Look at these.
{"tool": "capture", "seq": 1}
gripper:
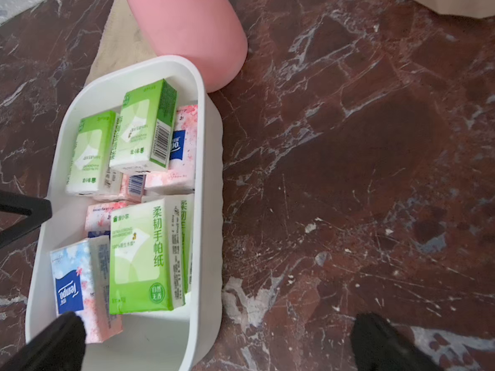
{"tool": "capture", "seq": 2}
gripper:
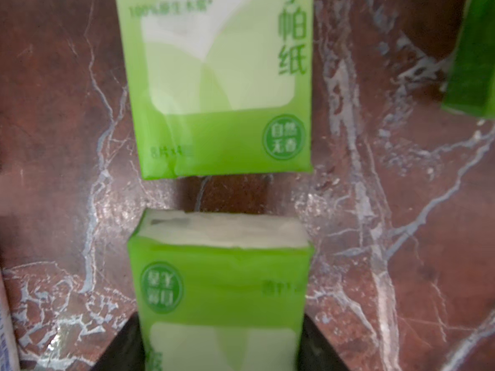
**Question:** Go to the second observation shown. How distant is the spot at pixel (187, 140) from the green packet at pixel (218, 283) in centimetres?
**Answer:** roughly 4 cm

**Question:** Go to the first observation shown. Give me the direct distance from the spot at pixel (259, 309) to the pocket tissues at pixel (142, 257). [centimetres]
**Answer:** roughly 10 cm

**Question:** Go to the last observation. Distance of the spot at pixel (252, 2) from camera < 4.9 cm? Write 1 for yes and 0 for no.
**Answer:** 0

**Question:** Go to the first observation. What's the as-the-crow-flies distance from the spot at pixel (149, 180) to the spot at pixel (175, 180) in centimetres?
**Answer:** roughly 3 cm

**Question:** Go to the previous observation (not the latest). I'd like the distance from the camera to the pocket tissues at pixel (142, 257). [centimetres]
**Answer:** roughly 20 cm

